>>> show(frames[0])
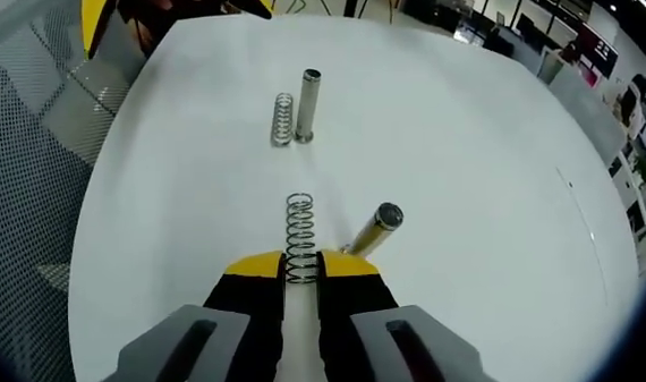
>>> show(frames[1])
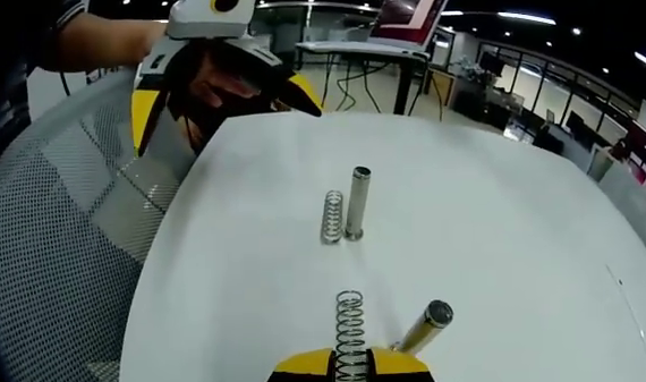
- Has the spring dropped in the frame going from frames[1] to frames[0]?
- no
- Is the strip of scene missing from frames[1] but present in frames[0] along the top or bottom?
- bottom
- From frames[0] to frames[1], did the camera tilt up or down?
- up
